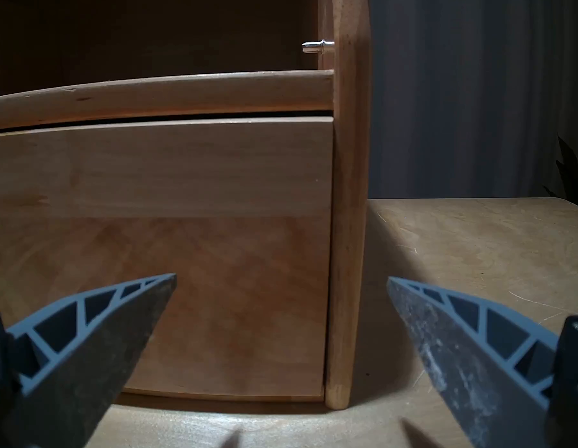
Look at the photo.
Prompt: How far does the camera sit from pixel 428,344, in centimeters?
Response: 9 cm

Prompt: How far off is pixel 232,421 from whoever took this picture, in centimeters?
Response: 17 cm

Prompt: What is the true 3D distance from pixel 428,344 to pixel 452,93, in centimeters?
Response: 105 cm

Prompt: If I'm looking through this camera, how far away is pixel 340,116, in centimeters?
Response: 11 cm

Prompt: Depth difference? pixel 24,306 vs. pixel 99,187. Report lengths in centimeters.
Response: 3 cm

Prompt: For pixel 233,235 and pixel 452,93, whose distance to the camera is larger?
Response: Pixel 452,93

